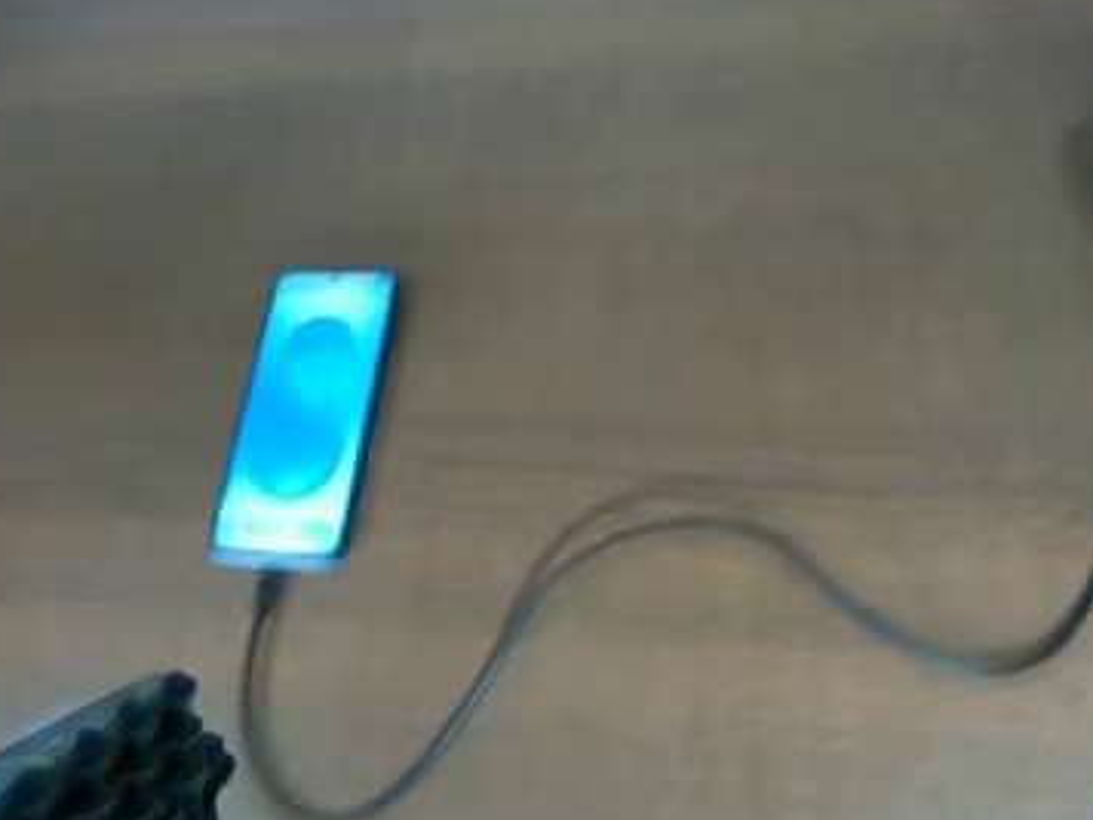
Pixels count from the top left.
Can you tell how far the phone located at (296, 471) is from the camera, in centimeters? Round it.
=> About 52 centimeters.
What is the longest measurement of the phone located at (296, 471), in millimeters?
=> around 162 millimeters
